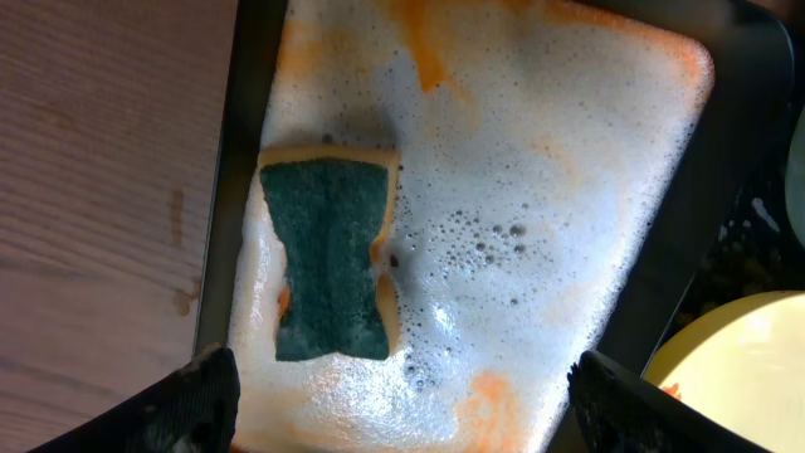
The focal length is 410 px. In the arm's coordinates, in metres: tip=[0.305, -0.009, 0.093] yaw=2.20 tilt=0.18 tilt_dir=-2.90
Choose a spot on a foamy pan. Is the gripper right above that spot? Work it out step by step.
Foamy pan: at (567, 150)
Spot straight below the gripper: (389, 239)
Gap right in the image ≈ 0.079 m
Gap up in the image ≈ 0.041 m
Image right, in the arm's axes = (cos(yaw), sin(yaw)) = (cos(2.20), sin(2.20)) = (-0.589, 0.808)
Image up, in the arm's axes = (-sin(yaw), cos(yaw)) = (-0.808, -0.589)
Move = gap right × image right + gap up × image up = 0.079 × (-0.589, 0.808) + 0.041 × (-0.808, -0.589) = (-0.080, 0.040) m
New position = tip + move = (0.305, -0.009) + (-0.080, 0.040) = (0.225, 0.031) m
Distance to move = √((-0.080)² + 0.040²) = 0.089 m
Lined up (within 0.02 m)? 0.089 ≥ 0.02, so no
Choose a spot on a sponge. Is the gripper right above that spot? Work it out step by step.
Sponge: at (330, 256)
Spot straight below the gripper: (389, 239)
Gap right in the image ≈ -0.025 m
Gap up in the image ≈ 0.000 m
Image right, in the arm's axes = (cos(yaw), sin(yaw)) = (cos(2.20), sin(2.20)) = (-0.589, 0.808)
Image up, in the arm's axes = (-sin(yaw), cos(yaw)) = (-0.808, -0.589)
Move = gap right × image right + gap up × image up = -0.025 × (-0.589, 0.808) + 0.000 × (-0.808, -0.589) = (0.015, -0.020) m
New position = tip + move = (0.305, -0.009) + (0.015, -0.020) = (0.320, -0.029) m
Distance to move = √(0.015² + (-0.020)²) = 0.025 m
Lined up (within 0.02 m)? 0.025 ≥ 0.02, so no
